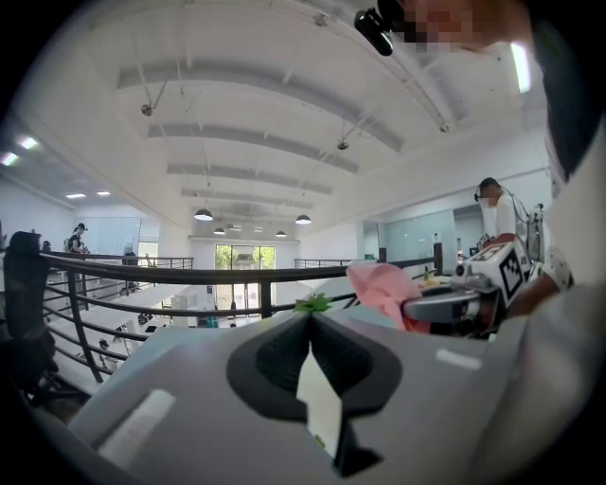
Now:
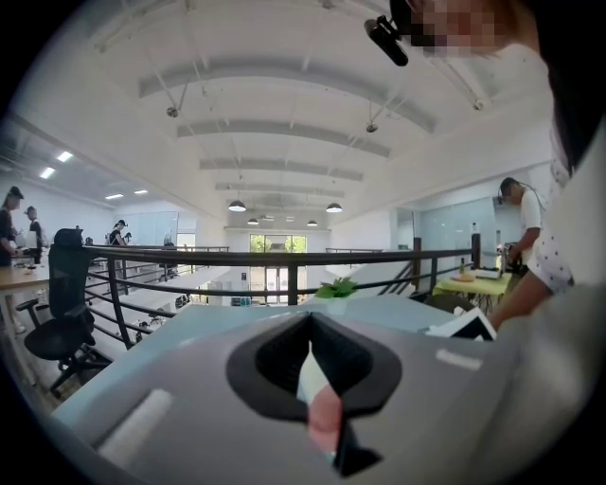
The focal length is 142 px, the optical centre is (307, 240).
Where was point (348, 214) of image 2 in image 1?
[317, 226]
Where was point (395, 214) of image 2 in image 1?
[361, 226]
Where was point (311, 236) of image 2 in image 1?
[280, 247]
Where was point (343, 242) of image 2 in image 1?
[311, 252]
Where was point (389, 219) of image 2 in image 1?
[356, 230]
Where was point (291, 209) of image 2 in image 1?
[259, 220]
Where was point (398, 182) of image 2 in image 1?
[364, 196]
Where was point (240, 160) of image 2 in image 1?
[210, 167]
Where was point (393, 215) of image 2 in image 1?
[359, 227]
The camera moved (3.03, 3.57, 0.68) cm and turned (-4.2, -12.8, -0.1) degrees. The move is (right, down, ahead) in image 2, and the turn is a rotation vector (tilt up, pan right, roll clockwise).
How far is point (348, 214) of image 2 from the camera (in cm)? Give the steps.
In image 1: (317, 226)
Lens distortion: small
Without the rotation = (317, 226) rotated by (4.2, 12.8, 0.1) degrees = (350, 215)
Parallax in x = 350 - 348 = 2 px, too small to triangulate
Depth by eye ≈ 602.0 cm
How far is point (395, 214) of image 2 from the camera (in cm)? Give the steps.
In image 1: (361, 226)
Lens distortion: too large to triangulate
Depth by eye ≈ 420.0 cm
